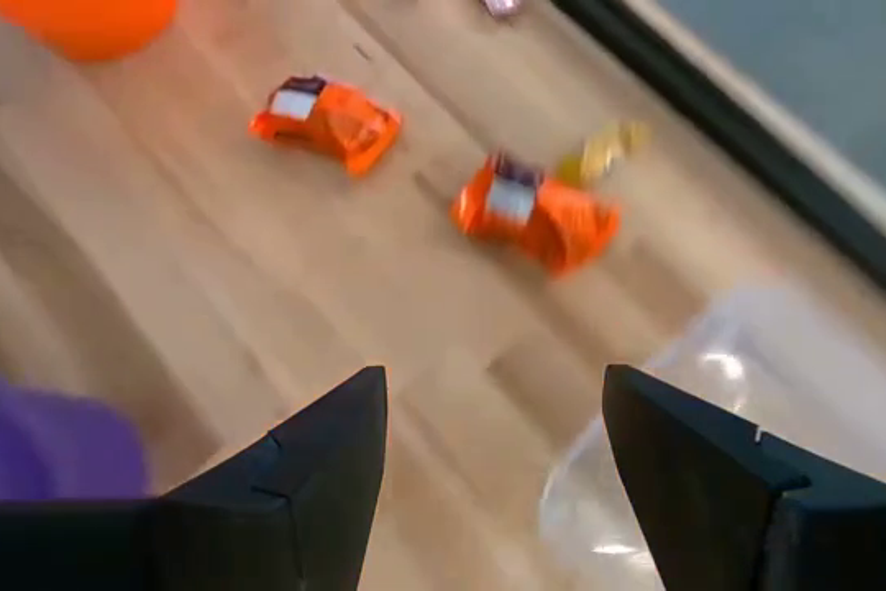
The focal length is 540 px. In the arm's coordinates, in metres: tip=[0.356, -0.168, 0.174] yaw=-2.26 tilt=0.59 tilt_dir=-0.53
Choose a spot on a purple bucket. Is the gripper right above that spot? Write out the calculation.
Purple bucket: at (20, 444)
Spot straight below the gripper: (512, 409)
Offset right in the image ~ -0.191 m
Offset up in the image ~ -0.016 m
Image right, in the arm's axes = (cos(yaw), sin(yaw)) = (cos(-2.26), sin(-2.26)) = (-0.636, -0.772)
Image up, in the arm's axes = (-sin(yaw), cos(yaw)) = (0.772, -0.636)
Move = offset right * image right + offset up * image up = -0.191 * (-0.636, -0.772) + (-0.016) * (0.772, -0.636) = (0.109, 0.158) m
Goal = tip + move = (0.356, -0.168) + (0.109, 0.158) = (0.465, -0.010) m
Distance to move = sqrt(0.109**2 + 0.158**2) = 0.192 m
Lined up (within 0.02 m)? 0.192 >= 0.02, so no
